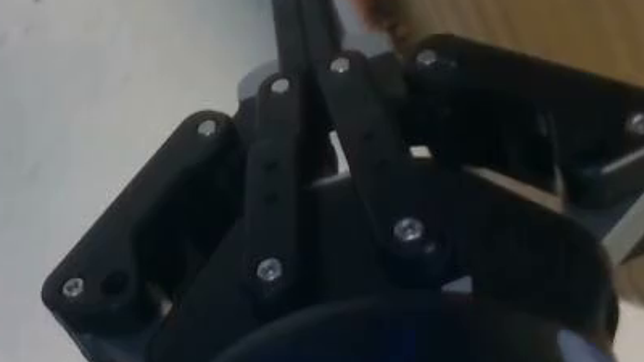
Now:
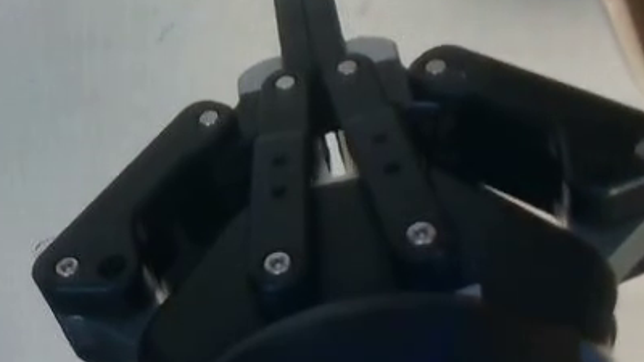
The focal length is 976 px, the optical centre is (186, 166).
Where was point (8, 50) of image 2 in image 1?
out of view
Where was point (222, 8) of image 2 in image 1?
[94, 159]
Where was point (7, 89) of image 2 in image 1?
out of view
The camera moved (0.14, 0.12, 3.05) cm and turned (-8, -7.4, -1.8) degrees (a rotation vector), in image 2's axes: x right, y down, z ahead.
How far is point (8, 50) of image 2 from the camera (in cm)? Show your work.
Match in image 1: out of view, so can't triangulate
Depth by eye: about 51.8 cm
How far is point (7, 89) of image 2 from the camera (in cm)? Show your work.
Match in image 1: out of view, so can't triangulate
Depth by eye: about 53.6 cm
